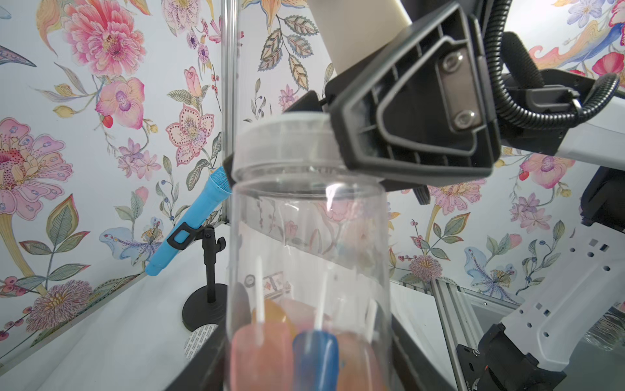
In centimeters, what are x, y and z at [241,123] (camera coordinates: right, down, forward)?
(-23.4, -21.7, 75.2)

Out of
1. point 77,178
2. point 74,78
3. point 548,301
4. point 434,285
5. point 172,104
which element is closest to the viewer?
point 548,301

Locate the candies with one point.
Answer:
(314,352)

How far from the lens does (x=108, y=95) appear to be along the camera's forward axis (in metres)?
0.423

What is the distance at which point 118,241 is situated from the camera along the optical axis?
0.496 m

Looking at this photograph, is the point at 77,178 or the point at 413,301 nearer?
the point at 77,178

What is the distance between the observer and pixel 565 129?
14.6cm

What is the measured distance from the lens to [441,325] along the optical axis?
531mm

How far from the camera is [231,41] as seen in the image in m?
0.671

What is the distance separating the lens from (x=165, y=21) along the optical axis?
495 millimetres

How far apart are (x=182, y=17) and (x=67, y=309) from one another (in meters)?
0.641

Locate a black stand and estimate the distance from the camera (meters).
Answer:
(210, 261), 0.433 meters

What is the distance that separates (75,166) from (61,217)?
0.089 metres

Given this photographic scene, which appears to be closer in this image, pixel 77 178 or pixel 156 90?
pixel 77 178

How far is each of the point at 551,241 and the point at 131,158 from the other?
3.409 ft

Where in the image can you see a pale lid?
(284, 142)

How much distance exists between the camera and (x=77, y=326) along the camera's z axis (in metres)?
0.407

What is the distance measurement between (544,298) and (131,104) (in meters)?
0.798

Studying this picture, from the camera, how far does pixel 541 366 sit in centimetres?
29.9

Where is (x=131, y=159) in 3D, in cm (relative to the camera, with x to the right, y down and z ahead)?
(-39.6, -6.5, 48.7)
